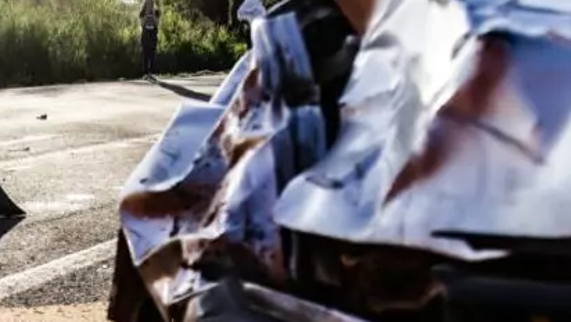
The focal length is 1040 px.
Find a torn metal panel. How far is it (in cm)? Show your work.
Position in the image: (225, 172)
Edge pixels: (158, 299), (300, 39)
Size in the image = sqrt((300 - 158)**2 + (299 - 39)**2) = 296 px
True size ~ 52.2 cm
Depth = focal length * true size / size in the image = 1040 * 52.2 / 296 = 183.4 cm
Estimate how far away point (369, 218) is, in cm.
158.3
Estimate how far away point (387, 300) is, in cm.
155.7
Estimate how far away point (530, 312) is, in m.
1.410
